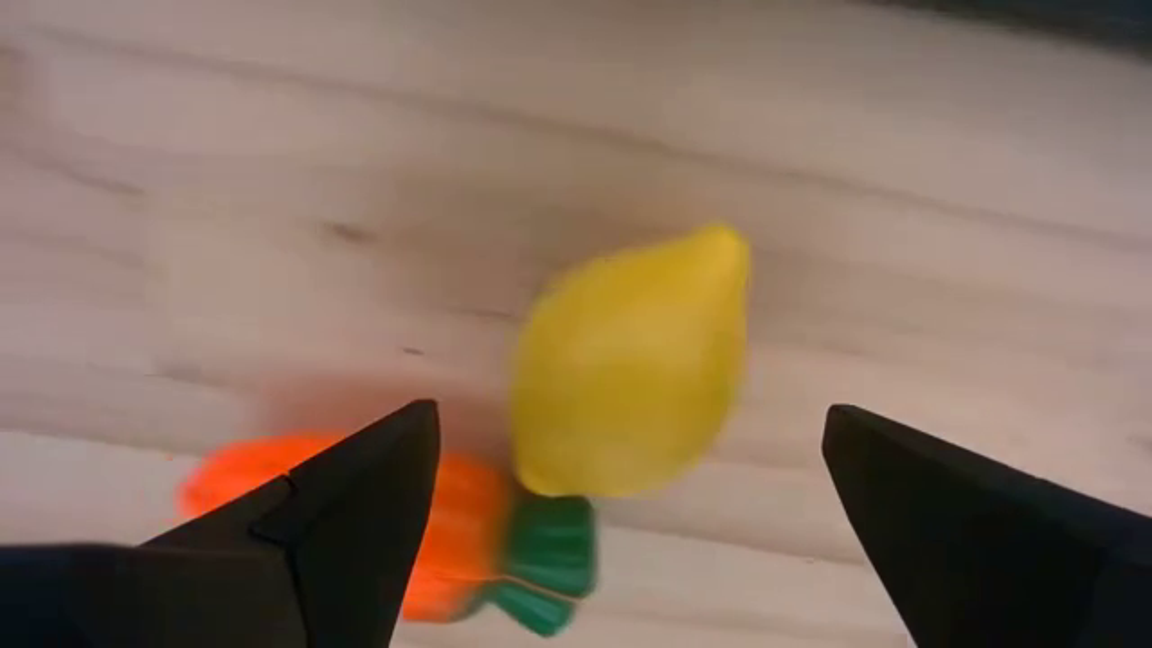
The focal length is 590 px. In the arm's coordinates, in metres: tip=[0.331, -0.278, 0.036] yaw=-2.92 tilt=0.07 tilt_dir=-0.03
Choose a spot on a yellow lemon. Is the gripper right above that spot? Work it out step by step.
Yellow lemon: at (629, 360)
Going straight down, the gripper lands at: (628, 428)
Error right in the picture: about 0.000 m
Error up in the picture: about 0.013 m
Picture right, in the arm's axes = (cos(yaw), sin(yaw)) = (cos(-2.92), sin(-2.92)) = (-0.976, -0.220)
Picture up, in the arm's axes = (-sin(yaw), cos(yaw)) = (0.220, -0.976)
Move = error right * picture right + error up * picture up = 0.000 * (-0.976, -0.220) + 0.013 * (0.220, -0.976) = (0.003, -0.013) m
New position = tip + move = (0.331, -0.278) + (0.003, -0.013) = (0.334, -0.291) m
Length of the move = sqrt(0.003^2 + (-0.013)^2) = 0.013 m
Lined up (within 0.02 m)? 0.013 < 0.02, so yes
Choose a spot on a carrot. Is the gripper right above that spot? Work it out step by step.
Carrot: at (468, 531)
Going straight down, the gripper lands at: (628, 428)
Error right in the picture: about -0.033 m
Error up in the picture: about -0.027 m
Picture right, in the arm's axes = (cos(yaw), sin(yaw)) = (cos(-2.92), sin(-2.92)) = (-0.976, -0.220)
Picture up, in the arm's axes = (-sin(yaw), cos(yaw)) = (0.220, -0.976)
Move = error right * picture right + error up * picture up = -0.033 * (-0.976, -0.220) + (-0.027) * (0.220, -0.976) = (0.026, 0.034) m
New position = tip + move = (0.331, -0.278) + (0.026, 0.034) = (0.357, -0.244) m
Length of the move = sqrt(0.026^2 + 0.034^2) = 0.043 m
Lined up (within 0.02 m)? 0.043 >= 0.02, so no
